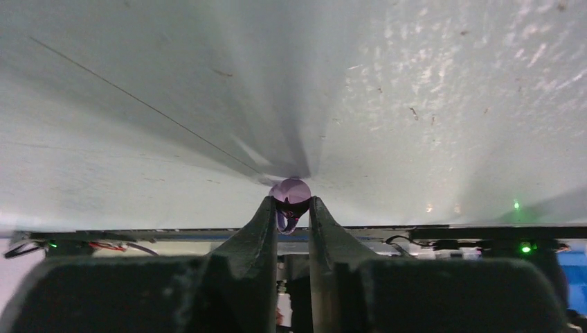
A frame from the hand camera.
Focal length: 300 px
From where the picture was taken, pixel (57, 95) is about 8 cm away.
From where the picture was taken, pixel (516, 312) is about 3 cm away.
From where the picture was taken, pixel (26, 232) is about 45 cm away.
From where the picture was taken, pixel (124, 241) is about 48 cm away.
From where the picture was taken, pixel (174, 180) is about 16 cm away.
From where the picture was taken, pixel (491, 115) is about 8 cm away.
